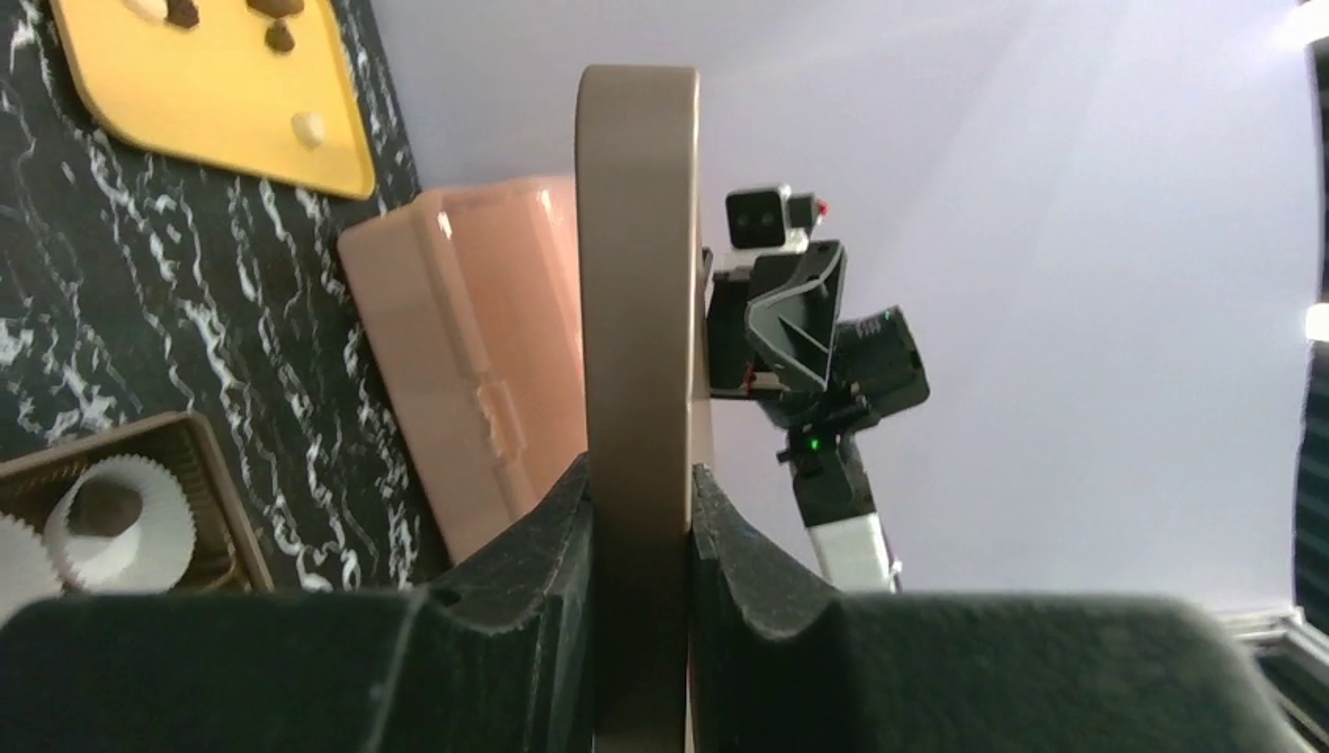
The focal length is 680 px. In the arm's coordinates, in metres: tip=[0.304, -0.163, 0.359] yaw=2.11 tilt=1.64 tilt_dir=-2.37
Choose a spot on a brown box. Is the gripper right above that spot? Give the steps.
Brown box: pixel (168, 438)
Spot straight below the gripper: left of the image
Error right in the image: about 0.064 m
Error up in the image: about 0.174 m
Image right, in the arm's axes = (cos(yaw), sin(yaw)) = (cos(2.11), sin(2.11)) = (-0.513, 0.858)
Image up, in the arm's axes = (-sin(yaw), cos(yaw)) = (-0.858, -0.513)
Move = error right * image right + error up * image up = 0.064 * (-0.513, 0.858) + 0.174 * (-0.858, -0.513) = (-0.182, -0.034) m
Goal = tip + move = (0.304, -0.163) + (-0.182, -0.034) = (0.122, -0.197) m
Length of the move = sqrt((-0.182)^2 + (-0.034)^2) = 0.185 m
Lined up (within 0.02 m)? 0.185 >= 0.02, so no
